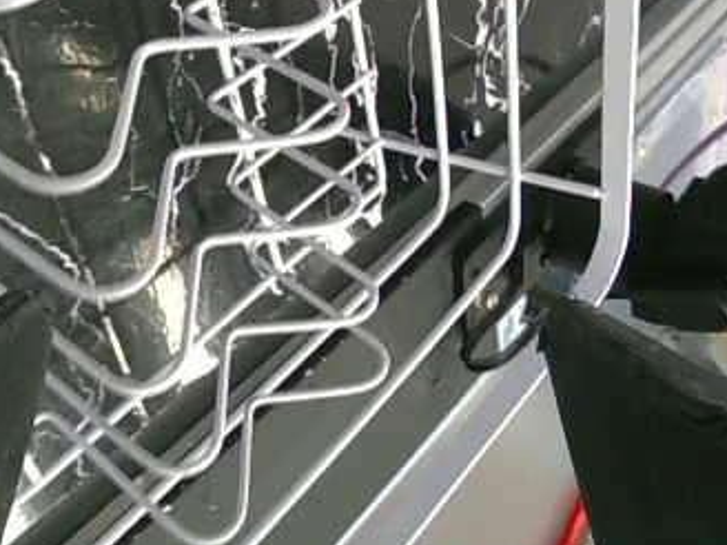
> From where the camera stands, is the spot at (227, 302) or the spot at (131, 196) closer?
The spot at (131, 196)
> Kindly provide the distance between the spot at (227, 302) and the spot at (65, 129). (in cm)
10.7 centimetres
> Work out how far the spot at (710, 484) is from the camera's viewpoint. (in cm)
9.4 centimetres
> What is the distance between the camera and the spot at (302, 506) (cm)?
42.4 centimetres
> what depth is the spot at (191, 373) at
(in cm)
33.3 centimetres
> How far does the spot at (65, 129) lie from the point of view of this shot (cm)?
24.8 centimetres
